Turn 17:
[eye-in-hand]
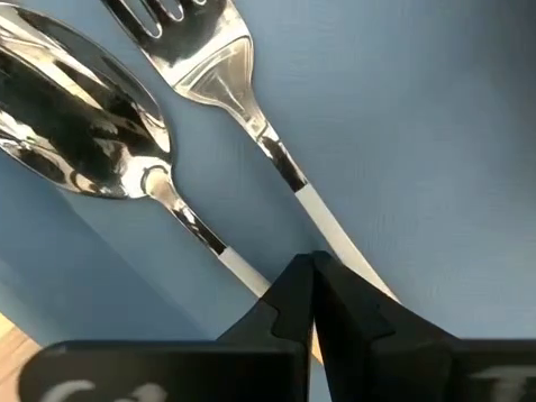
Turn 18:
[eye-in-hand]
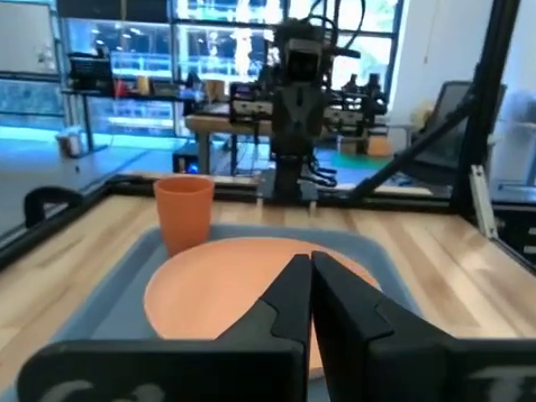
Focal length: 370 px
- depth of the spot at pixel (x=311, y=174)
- 78.8 cm
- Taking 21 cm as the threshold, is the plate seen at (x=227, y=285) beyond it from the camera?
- Yes
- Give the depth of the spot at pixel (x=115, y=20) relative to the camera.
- 396.9 cm
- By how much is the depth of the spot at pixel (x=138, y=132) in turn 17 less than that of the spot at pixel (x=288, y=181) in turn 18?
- 65.7 cm
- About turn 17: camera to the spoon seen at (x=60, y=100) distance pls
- 8.7 cm
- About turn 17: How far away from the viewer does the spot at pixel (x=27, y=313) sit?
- 9.1 cm
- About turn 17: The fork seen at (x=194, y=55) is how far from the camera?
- 9.0 cm
